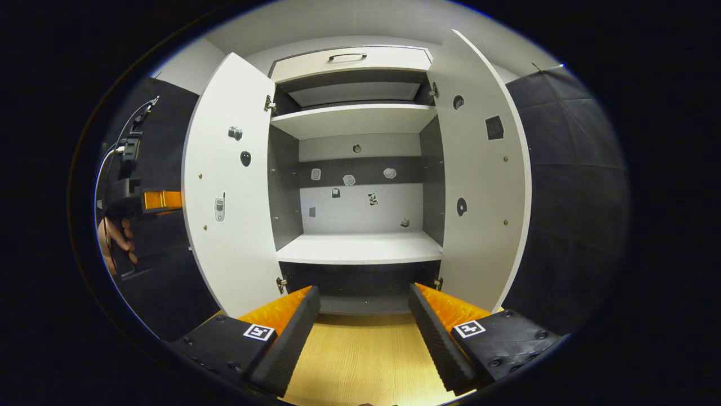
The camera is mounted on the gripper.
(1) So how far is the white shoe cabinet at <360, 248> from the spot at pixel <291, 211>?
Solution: 29.7 centimeters.
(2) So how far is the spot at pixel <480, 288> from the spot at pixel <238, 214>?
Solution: 51.1 centimeters.
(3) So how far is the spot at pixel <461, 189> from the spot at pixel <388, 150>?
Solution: 41.4 centimeters.
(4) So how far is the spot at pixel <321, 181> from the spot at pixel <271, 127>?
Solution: 32.3 centimeters.
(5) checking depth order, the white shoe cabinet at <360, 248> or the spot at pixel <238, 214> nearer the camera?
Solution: The spot at pixel <238, 214>.
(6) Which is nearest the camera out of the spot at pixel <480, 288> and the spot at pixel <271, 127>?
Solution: The spot at pixel <480, 288>.
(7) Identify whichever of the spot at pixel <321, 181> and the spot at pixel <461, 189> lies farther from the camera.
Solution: The spot at pixel <321, 181>.
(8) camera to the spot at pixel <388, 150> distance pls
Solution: 67.6 centimeters.
